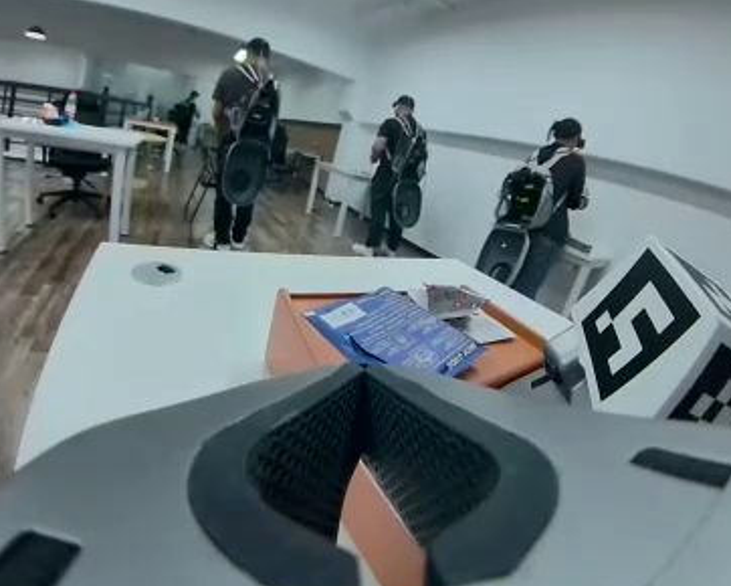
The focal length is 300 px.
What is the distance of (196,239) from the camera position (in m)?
2.213

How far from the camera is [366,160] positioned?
162.01 inches

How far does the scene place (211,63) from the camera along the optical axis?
153.13 inches

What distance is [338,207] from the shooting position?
472.2 centimetres

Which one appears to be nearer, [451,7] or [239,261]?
[239,261]

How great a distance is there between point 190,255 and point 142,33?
5732 mm

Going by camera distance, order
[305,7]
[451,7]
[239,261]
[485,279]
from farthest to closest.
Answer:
1. [305,7]
2. [451,7]
3. [485,279]
4. [239,261]

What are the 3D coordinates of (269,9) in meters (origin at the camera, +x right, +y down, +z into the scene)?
(-1.293, -3.625, 2.765)

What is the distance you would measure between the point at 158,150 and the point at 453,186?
4937mm

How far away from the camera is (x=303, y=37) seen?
125.83 inches

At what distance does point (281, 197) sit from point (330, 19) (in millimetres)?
2782

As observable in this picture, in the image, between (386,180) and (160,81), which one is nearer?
(386,180)

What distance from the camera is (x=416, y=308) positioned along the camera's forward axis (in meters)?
0.278

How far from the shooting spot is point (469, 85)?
259.6cm

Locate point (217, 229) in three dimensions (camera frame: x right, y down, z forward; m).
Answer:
(-1.171, -0.461, 2.218)

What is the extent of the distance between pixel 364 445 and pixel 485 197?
306.6 cm

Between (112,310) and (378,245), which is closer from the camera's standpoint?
(112,310)

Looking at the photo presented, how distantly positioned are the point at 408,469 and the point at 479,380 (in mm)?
167

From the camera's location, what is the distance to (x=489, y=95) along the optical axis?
244.6 centimetres

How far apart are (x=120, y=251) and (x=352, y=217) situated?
400.3 cm

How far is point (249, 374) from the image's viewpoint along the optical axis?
279 mm

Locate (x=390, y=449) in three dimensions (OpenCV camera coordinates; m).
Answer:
(0.008, 0.051, 0.098)

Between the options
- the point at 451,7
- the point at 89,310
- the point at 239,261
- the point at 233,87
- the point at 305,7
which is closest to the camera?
the point at 89,310
